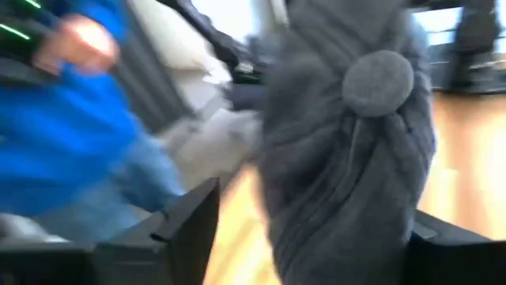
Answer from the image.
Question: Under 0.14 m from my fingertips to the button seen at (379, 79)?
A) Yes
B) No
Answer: A) Yes

